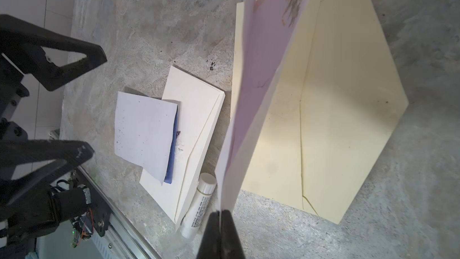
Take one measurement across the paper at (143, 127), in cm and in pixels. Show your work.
Physical span ~ 12.5 cm
Edge pixels: (137, 164), (148, 97)
Span in pixels = sqrt((148 - 137)**2 + (164 - 97)**2) = 68 px
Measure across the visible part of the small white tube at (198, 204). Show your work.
Physical span ~ 9.4 cm
Edge pixels: (186, 238), (210, 174)
Span in pixels = sqrt((210 - 186)**2 + (238 - 174)**2) = 68 px
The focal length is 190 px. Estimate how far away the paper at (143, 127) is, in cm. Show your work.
Distance from the camera = focal length * physical span / span in pixels = 190 * 12.5 / 68 = 34.9 cm
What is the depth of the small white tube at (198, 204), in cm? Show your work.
Distance from the camera = focal length * physical span / span in pixels = 190 * 9.4 / 68 = 26.3 cm
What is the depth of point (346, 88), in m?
0.180
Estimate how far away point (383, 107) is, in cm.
16.5
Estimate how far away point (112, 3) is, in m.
0.416
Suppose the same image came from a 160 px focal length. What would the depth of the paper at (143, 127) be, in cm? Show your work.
Distance from the camera = focal length * physical span / span in pixels = 160 * 12.5 / 68 = 29.4 cm
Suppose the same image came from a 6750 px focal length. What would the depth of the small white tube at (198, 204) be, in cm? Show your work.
Distance from the camera = focal length * physical span / span in pixels = 6750 * 9.4 / 68 = 933.1 cm
